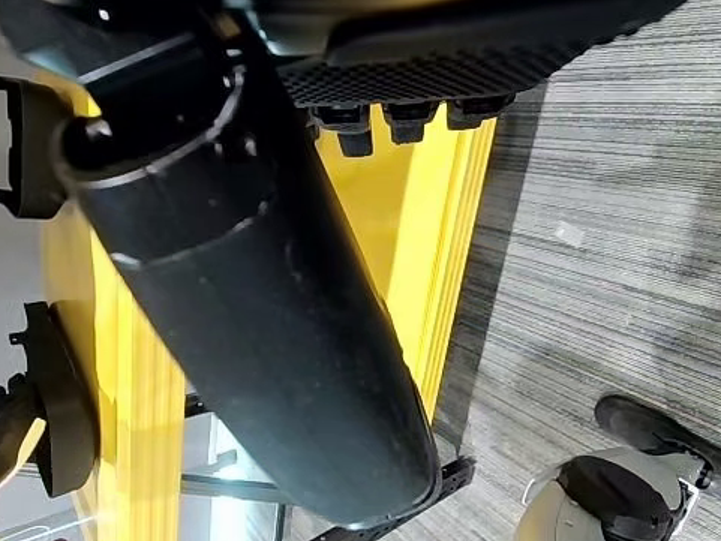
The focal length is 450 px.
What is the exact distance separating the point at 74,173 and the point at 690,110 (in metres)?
0.70

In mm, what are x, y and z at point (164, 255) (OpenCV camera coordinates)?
(-27, -2, 62)

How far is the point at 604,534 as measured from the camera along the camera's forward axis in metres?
0.33

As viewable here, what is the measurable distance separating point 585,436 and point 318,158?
751 mm

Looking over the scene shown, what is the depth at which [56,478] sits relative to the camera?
0.45 metres

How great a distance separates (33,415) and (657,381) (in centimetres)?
73.7

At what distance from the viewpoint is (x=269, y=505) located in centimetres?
138.6

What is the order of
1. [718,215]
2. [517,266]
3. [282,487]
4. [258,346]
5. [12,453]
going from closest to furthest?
[258,346], [282,487], [12,453], [718,215], [517,266]

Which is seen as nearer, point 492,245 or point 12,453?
point 12,453

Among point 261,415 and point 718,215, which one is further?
point 718,215

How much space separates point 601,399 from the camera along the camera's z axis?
0.66 metres

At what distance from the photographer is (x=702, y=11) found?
21.23 inches

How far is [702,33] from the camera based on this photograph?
542mm

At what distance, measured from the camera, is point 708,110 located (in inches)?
21.48

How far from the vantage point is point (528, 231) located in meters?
0.72

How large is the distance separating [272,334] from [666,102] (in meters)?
0.69

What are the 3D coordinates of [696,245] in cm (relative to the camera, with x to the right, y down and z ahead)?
(42.7, -3.3, 56.5)

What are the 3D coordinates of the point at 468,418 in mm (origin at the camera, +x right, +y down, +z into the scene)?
(200, 273, 828)

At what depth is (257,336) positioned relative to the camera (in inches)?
3.04

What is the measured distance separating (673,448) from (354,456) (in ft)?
2.10

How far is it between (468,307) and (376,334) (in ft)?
2.46

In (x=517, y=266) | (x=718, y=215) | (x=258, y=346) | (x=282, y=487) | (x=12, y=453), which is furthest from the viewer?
(x=517, y=266)

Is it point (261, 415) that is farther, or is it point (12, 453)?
point (12, 453)
